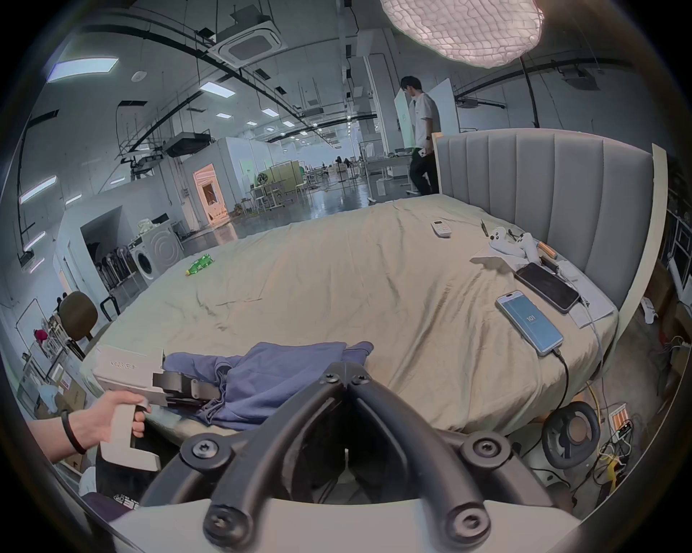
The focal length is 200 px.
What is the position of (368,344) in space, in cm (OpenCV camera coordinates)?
(3.6, 10.9, 31.7)

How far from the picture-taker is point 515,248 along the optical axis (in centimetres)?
43.4

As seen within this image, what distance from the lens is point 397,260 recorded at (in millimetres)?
548

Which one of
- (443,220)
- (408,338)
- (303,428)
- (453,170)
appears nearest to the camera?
(303,428)

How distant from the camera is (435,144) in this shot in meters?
0.969

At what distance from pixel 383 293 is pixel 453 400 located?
270 millimetres

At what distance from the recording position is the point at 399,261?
0.541 m

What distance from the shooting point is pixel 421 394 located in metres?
0.237

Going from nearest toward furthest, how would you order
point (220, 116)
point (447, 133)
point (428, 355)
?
point (428, 355) < point (447, 133) < point (220, 116)

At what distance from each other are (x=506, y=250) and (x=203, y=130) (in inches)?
346.00

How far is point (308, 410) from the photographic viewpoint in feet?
0.215

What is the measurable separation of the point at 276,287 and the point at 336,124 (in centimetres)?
750.8

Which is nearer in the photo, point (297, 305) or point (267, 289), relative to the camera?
point (297, 305)

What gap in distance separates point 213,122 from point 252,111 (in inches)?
59.73

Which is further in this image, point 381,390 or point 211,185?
point 211,185

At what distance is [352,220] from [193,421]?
37.39 inches

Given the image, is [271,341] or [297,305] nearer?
[271,341]

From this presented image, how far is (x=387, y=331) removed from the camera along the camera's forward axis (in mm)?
350

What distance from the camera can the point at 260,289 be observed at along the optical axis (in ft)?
1.873

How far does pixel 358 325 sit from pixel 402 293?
0.124 m

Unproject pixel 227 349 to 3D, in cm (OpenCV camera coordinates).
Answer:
(-25.9, 15.7, 38.0)

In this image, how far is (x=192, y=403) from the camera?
22.5 cm

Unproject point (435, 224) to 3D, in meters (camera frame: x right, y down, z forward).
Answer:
(0.332, -0.195, 0.697)
